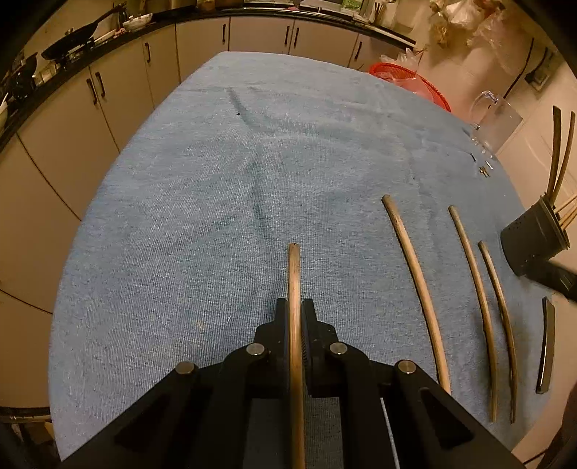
**Find the distance between pixel (401, 245) and the camera. Answer in centimeters. Digits only.**
16.2

**distance from camera to pixel (422, 298)? Answer in centimeters. Digits only.**
14.1

**Estimate depth: pixel (278, 301). Answer in centimeters. Digits only.**
11.7

**Depth estimate for pixel (320, 418), please. Answer in centimeters. Digits only.**
9.6

**Depth to pixel (242, 362), please. Answer in centimeters. Digits only.**
7.0

